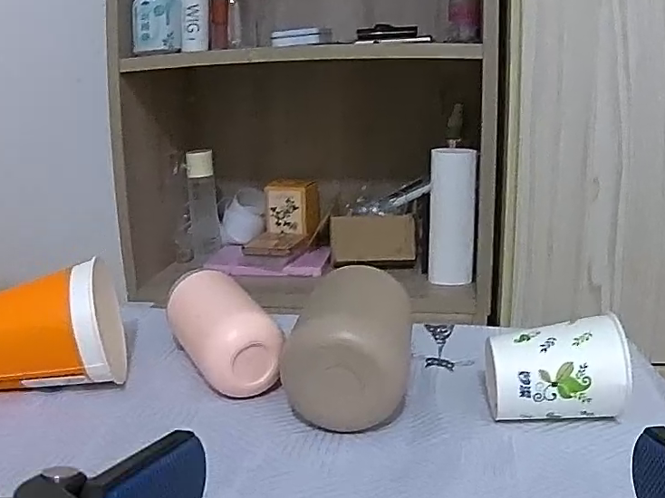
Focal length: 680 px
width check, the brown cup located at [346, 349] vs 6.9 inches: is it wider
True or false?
False
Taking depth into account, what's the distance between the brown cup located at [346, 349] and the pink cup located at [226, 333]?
Roughly 4 inches
